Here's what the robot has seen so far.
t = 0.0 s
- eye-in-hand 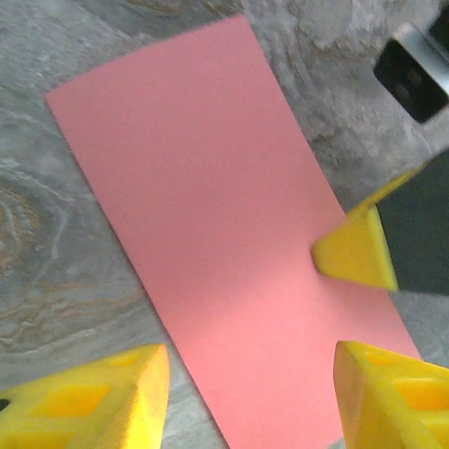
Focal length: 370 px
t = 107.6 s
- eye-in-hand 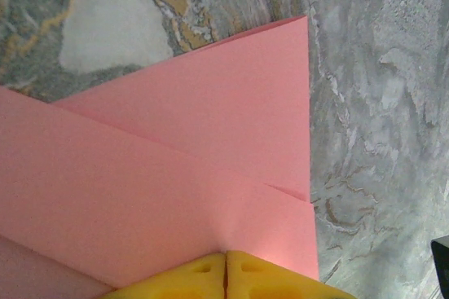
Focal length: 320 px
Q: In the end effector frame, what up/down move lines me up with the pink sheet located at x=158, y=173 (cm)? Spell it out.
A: Up four centimetres.
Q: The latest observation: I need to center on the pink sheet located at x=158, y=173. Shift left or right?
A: Left.
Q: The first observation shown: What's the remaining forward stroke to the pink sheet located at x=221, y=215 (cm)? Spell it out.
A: Ten centimetres.
